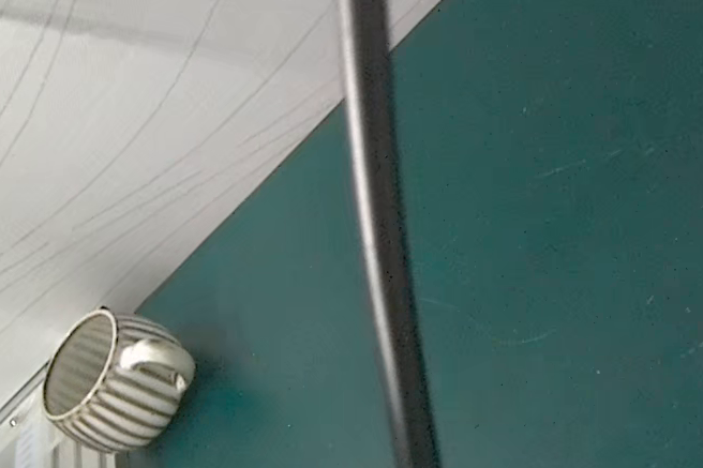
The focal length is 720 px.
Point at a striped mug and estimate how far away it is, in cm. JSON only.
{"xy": [119, 373], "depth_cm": 54.4}
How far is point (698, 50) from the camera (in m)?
0.464
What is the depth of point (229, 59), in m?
0.641
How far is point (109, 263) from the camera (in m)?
0.708
